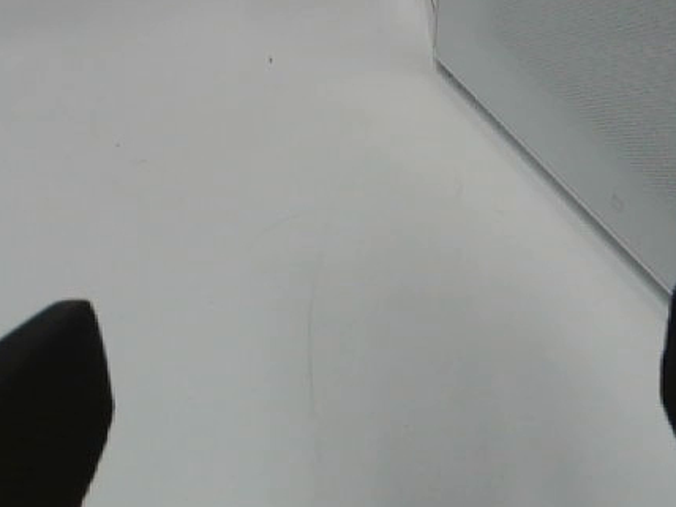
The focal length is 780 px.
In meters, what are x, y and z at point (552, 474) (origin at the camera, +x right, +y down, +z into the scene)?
(0.100, 0.103, 0.369)

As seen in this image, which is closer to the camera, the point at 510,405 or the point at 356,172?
the point at 510,405

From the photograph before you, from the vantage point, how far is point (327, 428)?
391 mm

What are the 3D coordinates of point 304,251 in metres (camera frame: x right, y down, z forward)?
(-0.020, -0.001, 0.454)

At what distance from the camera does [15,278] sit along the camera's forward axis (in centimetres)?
45.7

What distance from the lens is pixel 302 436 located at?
38.9cm

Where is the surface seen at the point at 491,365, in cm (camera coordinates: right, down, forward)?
(8.0, 5.8, 40.3)

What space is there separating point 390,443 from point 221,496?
0.269ft

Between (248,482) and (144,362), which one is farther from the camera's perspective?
(144,362)

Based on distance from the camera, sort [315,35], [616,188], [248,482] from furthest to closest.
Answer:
[315,35] > [616,188] > [248,482]

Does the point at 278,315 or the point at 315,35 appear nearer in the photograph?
the point at 278,315

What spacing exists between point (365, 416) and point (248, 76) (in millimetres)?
267

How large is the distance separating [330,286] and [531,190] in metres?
0.14

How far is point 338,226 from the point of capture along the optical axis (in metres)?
0.46

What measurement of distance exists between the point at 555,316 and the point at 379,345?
0.314 ft

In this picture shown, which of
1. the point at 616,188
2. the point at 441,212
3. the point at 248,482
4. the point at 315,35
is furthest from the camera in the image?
the point at 315,35

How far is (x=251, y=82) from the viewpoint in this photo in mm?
542

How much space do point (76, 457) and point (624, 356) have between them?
13.41 inches

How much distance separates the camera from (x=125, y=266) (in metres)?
0.46

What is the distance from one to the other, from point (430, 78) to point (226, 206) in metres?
0.17

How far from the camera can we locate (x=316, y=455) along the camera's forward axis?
1.257ft

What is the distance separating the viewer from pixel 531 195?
1.534 ft

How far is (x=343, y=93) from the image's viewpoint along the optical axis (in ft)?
1.74
